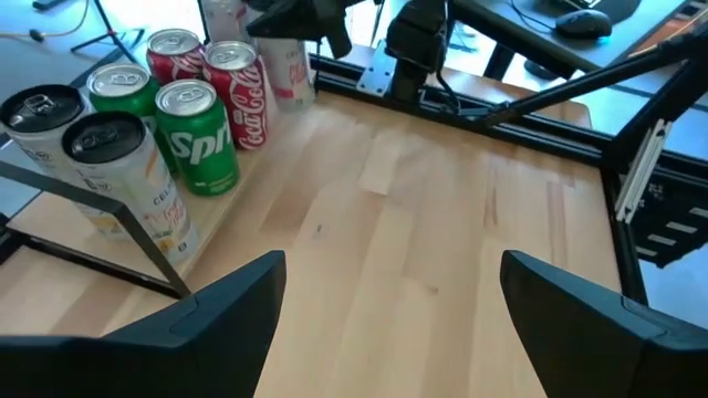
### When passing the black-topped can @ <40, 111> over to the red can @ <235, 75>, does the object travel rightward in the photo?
Yes

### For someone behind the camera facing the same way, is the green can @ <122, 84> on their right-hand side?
No

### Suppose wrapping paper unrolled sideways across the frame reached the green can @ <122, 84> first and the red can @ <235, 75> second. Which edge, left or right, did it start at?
Left

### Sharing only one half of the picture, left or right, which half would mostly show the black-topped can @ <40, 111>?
Left

